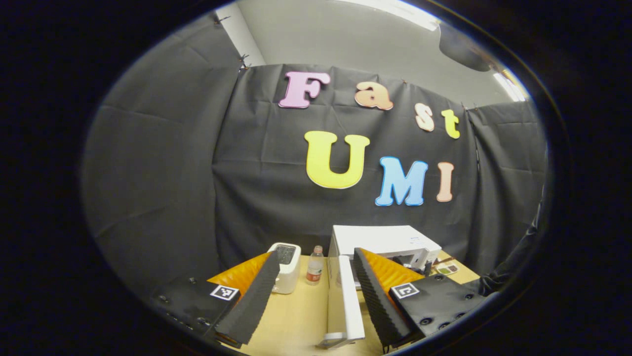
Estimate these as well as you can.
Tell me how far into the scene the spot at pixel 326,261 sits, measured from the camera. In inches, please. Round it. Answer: 30
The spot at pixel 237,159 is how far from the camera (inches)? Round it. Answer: 30
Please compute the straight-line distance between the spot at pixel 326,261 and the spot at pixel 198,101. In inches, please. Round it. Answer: 47
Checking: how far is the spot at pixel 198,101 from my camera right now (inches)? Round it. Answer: 21
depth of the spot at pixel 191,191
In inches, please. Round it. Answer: 22
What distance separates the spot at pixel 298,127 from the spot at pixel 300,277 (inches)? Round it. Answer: 34
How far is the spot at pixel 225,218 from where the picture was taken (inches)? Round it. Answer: 30
